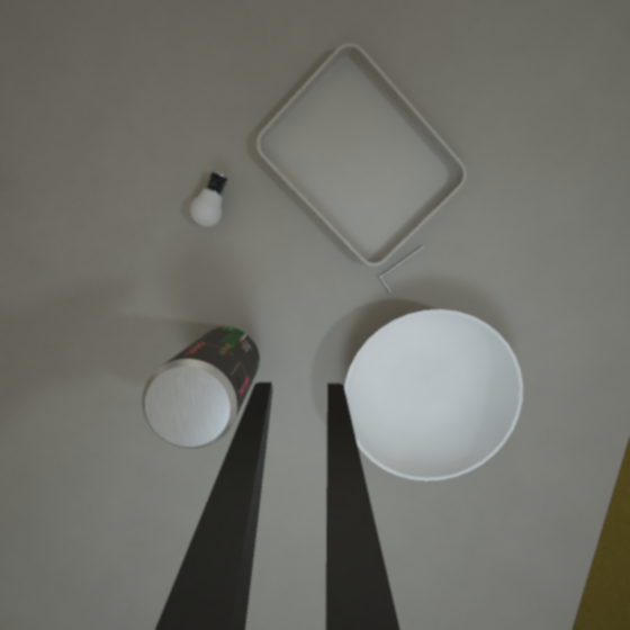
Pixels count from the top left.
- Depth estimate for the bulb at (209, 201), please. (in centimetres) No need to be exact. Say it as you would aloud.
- thirty-two centimetres
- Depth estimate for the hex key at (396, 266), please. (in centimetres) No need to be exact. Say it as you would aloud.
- thirty-five centimetres
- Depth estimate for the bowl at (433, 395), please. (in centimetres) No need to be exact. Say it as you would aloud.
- thirty-seven centimetres
